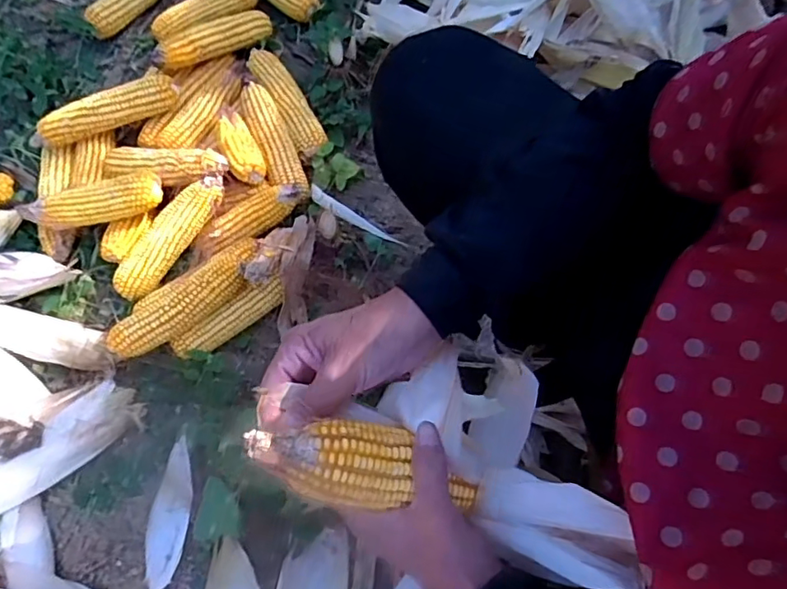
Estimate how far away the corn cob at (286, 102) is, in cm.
83.3
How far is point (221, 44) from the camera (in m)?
0.835
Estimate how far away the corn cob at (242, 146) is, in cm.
77.6
